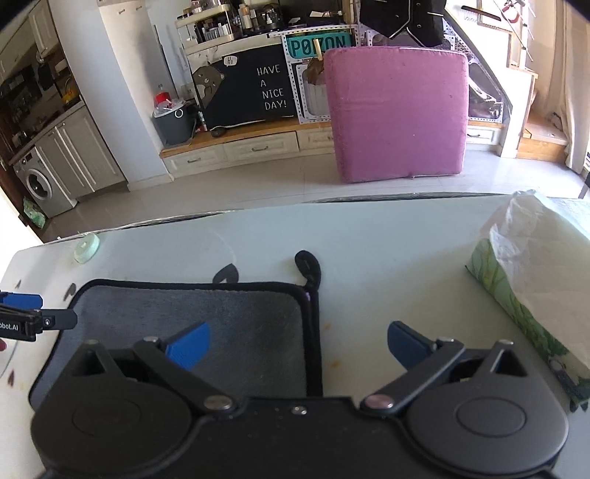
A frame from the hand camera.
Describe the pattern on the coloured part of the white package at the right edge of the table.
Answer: green leaves
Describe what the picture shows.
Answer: An open gripper with blue pads reaches over a pale table holding a dark grey mat with black edging and a leaf-patterned package, with a pink padded block, a chalkboard and a washing machine in the room behind.
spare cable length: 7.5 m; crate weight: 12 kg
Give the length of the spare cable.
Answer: 7.5 m
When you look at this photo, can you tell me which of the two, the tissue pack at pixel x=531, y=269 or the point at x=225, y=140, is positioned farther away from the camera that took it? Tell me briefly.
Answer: The point at x=225, y=140 is further.
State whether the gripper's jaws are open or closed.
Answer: The gripper's jaws are open.
